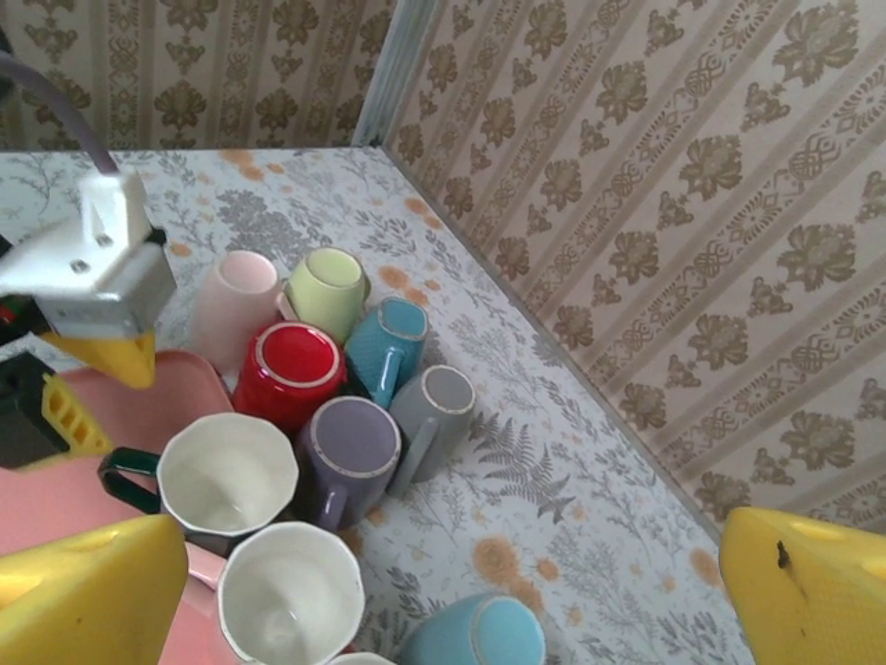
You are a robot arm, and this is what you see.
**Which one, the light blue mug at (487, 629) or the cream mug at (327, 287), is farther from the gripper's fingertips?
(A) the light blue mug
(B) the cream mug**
(B) the cream mug

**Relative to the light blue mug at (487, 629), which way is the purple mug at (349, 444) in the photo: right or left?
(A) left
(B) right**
(A) left

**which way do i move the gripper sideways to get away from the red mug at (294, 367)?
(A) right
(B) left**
(A) right

